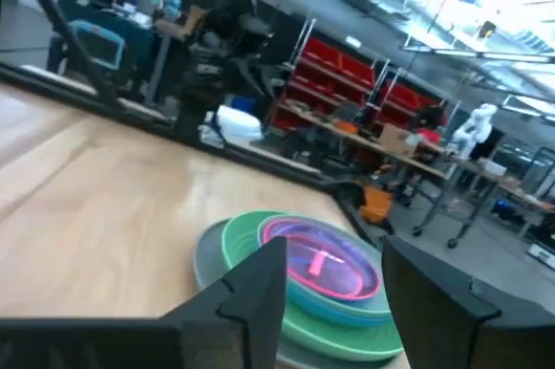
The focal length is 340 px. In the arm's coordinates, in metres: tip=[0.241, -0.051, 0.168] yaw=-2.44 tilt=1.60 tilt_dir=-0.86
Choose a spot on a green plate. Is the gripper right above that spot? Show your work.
Green plate: at (344, 342)
Where the gripper would land: below the picture
Offset right in the picture ≈ 0.102 m
Offset up in the picture ≈ 0.153 m
Picture right, in the arm's axes = (cos(yaw), sin(yaw)) = (cos(-2.44), sin(-2.44)) = (-0.764, -0.645)
Picture up, in the arm's axes = (-sin(yaw), cos(yaw)) = (0.645, -0.764)
Move = offset right × picture right + offset up × picture up = 0.102 × (-0.764, -0.645) + 0.153 × (0.645, -0.764) = (0.021, -0.183) m
Goal = tip + move = (0.241, -0.051) + (0.021, -0.183) = (0.262, -0.234) m
Length of the move = √(0.021² + (-0.183)²) = 0.184 m
Lined up (within 0.02 m)? 0.184 ≥ 0.02, so no
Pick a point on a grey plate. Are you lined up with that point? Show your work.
Grey plate: at (297, 356)
Where the gripper would land: below the picture
Offset right in the picture ≈ 0.060 m
Offset up in the picture ≈ 0.130 m
Picture right, in the arm's axes = (cos(yaw), sin(yaw)) = (cos(-2.44), sin(-2.44)) = (-0.764, -0.645)
Picture up, in the arm's axes = (-sin(yaw), cos(yaw)) = (0.645, -0.764)
Move = offset right × picture right + offset up × picture up = 0.060 × (-0.764, -0.645) + 0.130 × (0.645, -0.764) = (0.038, -0.138) m
Goal = tip + move = (0.241, -0.051) + (0.038, -0.138) = (0.279, -0.189) m
Length of the move = √(0.038² + (-0.138)²) = 0.143 m
Lined up (within 0.02 m)? 0.143 ≥ 0.02, so no
